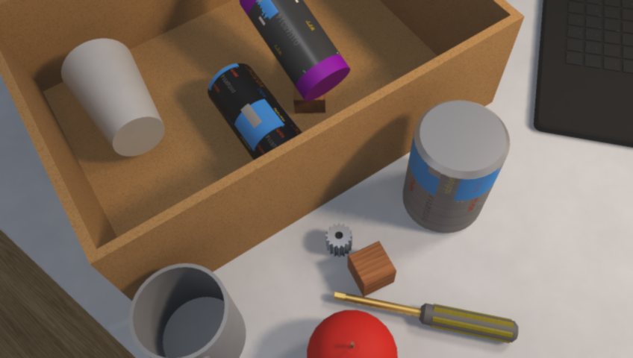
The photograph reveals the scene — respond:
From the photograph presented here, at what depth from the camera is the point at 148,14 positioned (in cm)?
61.2

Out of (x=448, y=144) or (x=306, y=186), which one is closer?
(x=448, y=144)

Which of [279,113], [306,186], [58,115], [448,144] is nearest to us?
[448,144]

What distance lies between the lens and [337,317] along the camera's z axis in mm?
418

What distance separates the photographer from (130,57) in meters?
0.563

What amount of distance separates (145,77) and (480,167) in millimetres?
386

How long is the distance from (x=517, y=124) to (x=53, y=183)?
17.04 inches

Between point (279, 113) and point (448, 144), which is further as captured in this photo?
point (279, 113)

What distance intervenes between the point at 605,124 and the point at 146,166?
0.458 m

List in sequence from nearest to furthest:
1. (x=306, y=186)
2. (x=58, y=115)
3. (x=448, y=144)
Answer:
(x=448, y=144), (x=306, y=186), (x=58, y=115)

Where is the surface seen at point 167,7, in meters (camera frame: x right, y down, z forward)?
(-0.168, -0.194, 0.619)

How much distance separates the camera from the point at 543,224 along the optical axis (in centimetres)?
50.6

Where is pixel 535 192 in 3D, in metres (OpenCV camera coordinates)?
(0.208, 0.012, 0.522)

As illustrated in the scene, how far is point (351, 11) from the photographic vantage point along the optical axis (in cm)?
64.6

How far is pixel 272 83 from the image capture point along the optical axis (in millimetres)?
599

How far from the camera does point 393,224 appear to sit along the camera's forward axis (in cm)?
51.3

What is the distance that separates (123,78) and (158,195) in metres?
0.117

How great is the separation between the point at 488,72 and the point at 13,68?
43.5 cm

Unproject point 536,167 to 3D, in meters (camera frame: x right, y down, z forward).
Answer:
(0.214, -0.011, 0.535)

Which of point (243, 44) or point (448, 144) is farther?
point (243, 44)

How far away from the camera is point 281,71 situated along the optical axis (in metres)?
0.606

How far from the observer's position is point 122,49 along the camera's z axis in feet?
1.827

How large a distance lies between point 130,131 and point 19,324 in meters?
1.203
